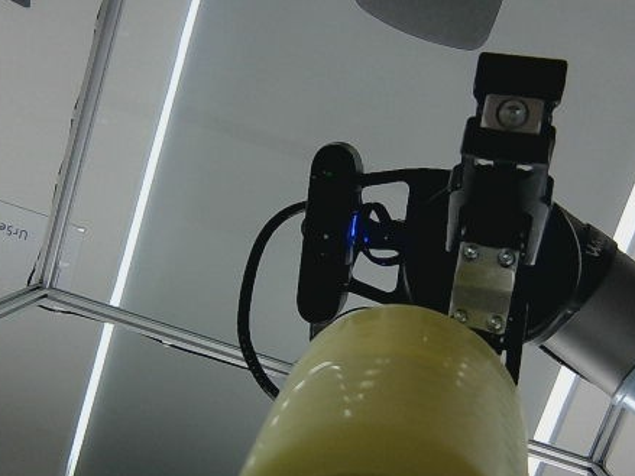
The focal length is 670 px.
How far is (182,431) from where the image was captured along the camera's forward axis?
257.2 cm

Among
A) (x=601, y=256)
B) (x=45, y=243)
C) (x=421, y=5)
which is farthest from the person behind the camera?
(x=421, y=5)

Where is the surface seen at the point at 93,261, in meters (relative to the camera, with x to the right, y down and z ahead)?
(-0.842, 0.088, 2.543)

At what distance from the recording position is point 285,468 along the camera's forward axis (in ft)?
0.391

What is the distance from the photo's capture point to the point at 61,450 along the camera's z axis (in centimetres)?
261.4

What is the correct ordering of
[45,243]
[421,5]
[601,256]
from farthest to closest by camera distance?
[421,5]
[45,243]
[601,256]

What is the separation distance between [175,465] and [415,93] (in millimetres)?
1672

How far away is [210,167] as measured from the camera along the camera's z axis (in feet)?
8.122

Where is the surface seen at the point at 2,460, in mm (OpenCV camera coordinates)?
(-1249, 883, 2636)

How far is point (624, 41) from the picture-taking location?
2.295 metres

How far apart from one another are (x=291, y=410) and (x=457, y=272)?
11.9 centimetres

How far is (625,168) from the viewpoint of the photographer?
235.5cm

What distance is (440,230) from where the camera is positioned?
0.956ft

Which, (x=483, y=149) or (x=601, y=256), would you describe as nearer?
(x=483, y=149)

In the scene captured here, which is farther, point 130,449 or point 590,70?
point 130,449

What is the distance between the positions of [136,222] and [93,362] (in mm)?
563

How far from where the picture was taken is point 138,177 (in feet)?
8.179

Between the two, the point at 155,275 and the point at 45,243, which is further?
the point at 155,275

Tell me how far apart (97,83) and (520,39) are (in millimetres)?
1557

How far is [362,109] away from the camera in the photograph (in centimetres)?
240.9

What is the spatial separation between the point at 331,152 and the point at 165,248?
2.278 metres

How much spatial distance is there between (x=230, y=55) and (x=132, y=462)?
5.207ft

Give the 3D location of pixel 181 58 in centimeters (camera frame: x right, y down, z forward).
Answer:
(-47.9, -63.2, 242.4)
